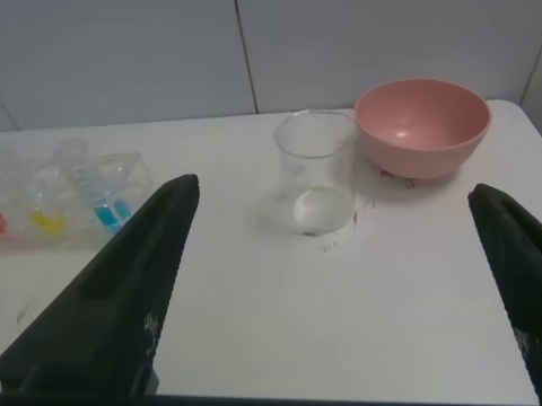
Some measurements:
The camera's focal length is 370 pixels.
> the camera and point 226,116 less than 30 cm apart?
nope
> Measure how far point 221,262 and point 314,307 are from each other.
11.0 cm
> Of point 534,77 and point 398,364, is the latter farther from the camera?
nope
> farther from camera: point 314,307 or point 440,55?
point 440,55
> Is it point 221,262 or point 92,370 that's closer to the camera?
point 92,370
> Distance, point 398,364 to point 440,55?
41.1 cm
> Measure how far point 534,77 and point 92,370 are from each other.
62.8 cm
